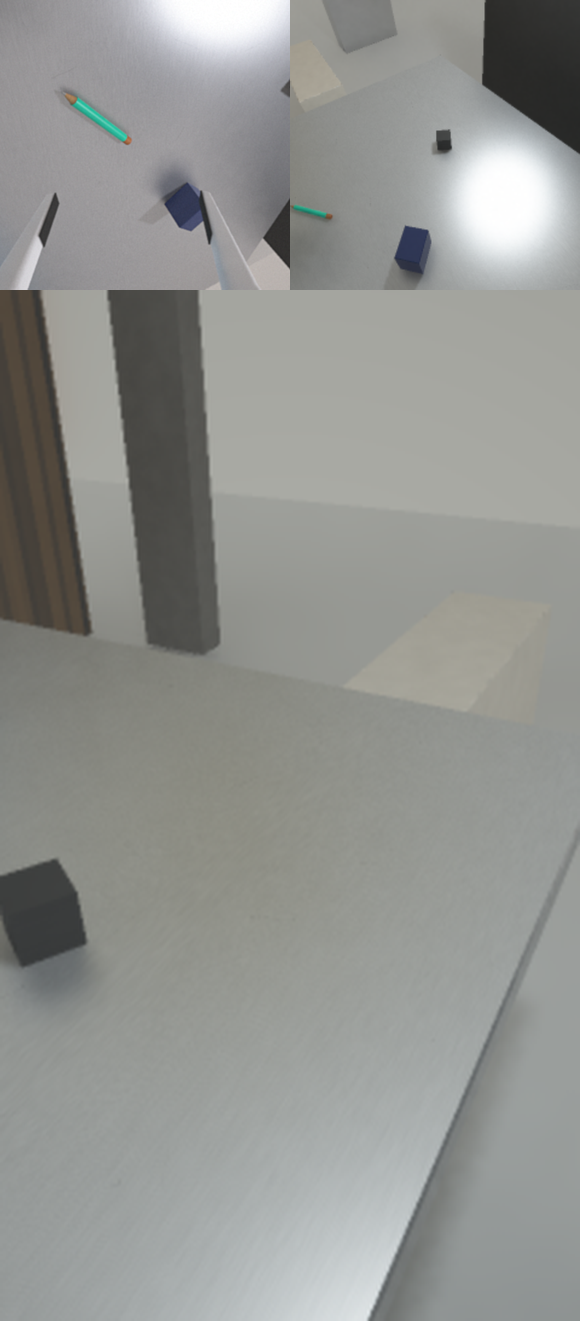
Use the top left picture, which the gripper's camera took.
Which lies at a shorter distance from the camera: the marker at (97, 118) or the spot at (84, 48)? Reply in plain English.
I'd say the spot at (84, 48).
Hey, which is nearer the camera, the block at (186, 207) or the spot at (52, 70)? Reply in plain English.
The spot at (52, 70), I think.
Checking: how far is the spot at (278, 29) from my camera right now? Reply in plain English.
Approximately 38.2 cm.
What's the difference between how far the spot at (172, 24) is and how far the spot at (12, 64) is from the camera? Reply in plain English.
The gap is 4.9 cm.
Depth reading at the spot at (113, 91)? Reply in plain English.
It's about 32.3 cm away.
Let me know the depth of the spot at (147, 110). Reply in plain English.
Depth: 36.7 cm.
